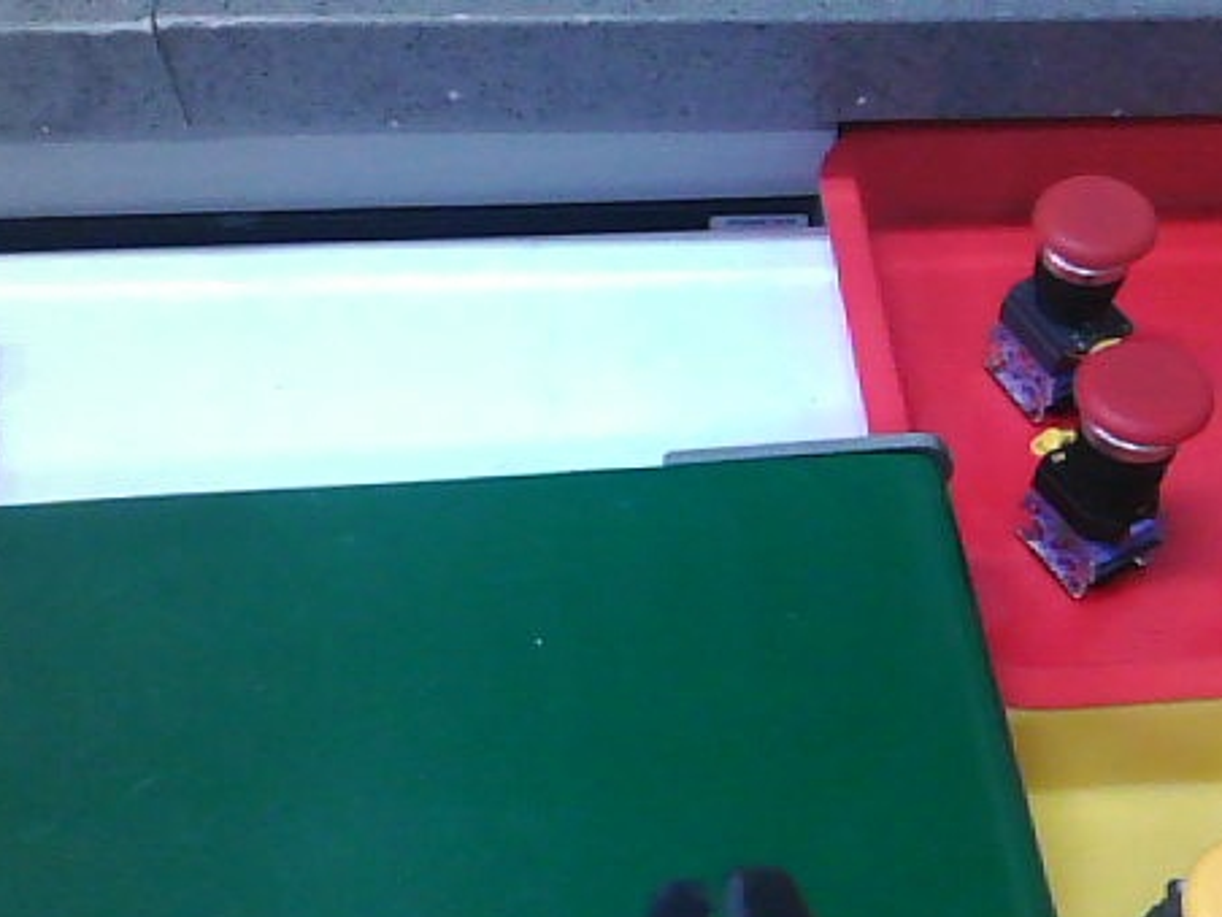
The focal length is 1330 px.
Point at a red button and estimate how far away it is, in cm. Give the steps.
Location: (1096, 223)
Edge pixels: (1034, 224), (1155, 224)
Size in pixels = 1155 - 1034 = 121 px
Real size ~ 3.6 cm
Distance = focal length * real size / size in pixels = 1330 * 3.6 / 121 = 39.6 cm
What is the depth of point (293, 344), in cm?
47.8
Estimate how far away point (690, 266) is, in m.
0.51
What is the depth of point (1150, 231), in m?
0.41
